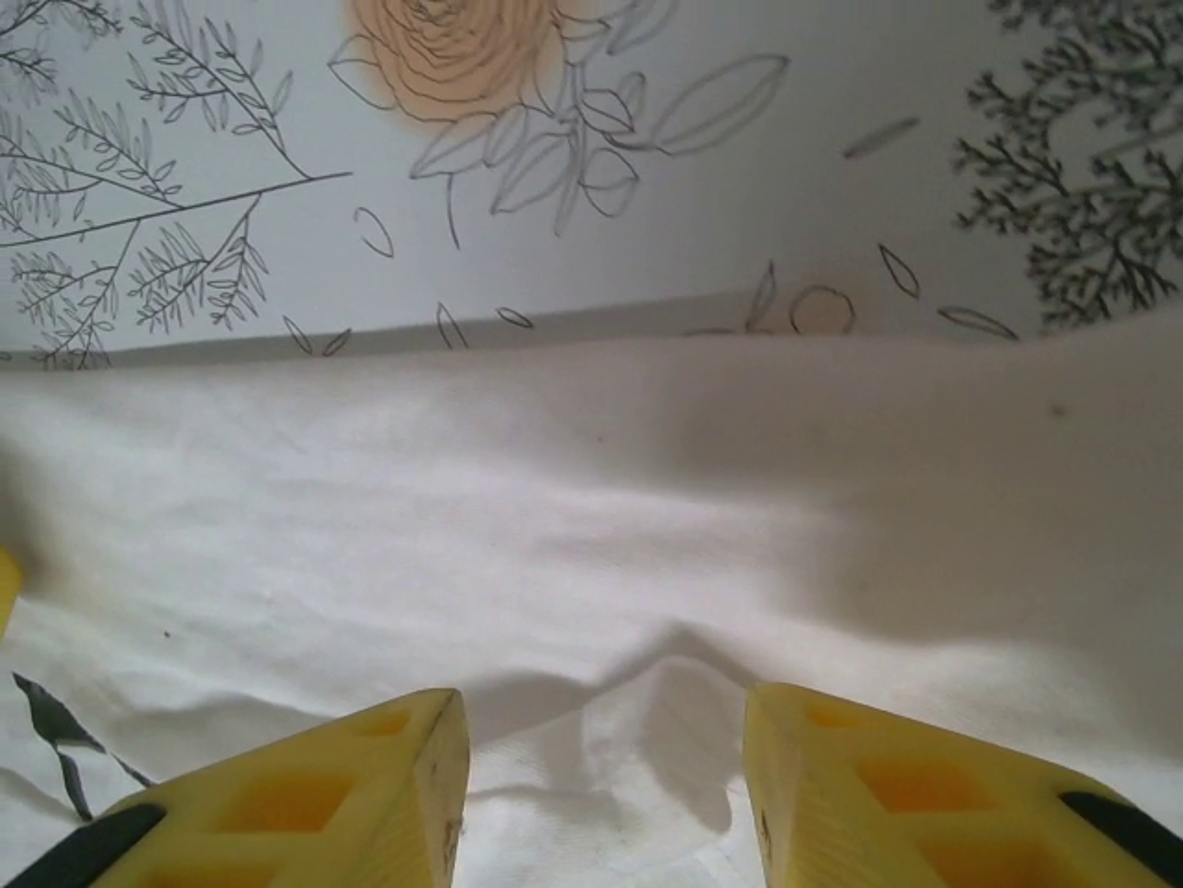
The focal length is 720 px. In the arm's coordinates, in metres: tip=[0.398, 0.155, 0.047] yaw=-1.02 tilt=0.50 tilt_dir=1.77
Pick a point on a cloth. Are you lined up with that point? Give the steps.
Cloth: pixel (597, 537)
Going straight down, the gripper lands at: (694, 603)
Gap right in the picture ≈ -0.018 m
Gap up in the picture ≈ 0.010 m
Picture right, in the arm's axes = (cos(yaw), sin(yaw)) = (cos(-1.02), sin(-1.02)) = (0.523, -0.852)
Picture up, in the arm's axes = (-sin(yaw), cos(yaw)) = (0.852, 0.523)
Move = gap right × picture right + gap up × picture up = -0.018 × (0.523, -0.852) + 0.010 × (0.852, 0.523) = (-0.001, 0.021) m
New position = tip + move = (0.398, 0.155) + (-0.001, 0.021) = (0.397, 0.176) m
Length of the move = √((-0.001)² + 0.021²) = 0.021 m
Lined up (within 0.02 m)? 0.021 ≥ 0.02, so no
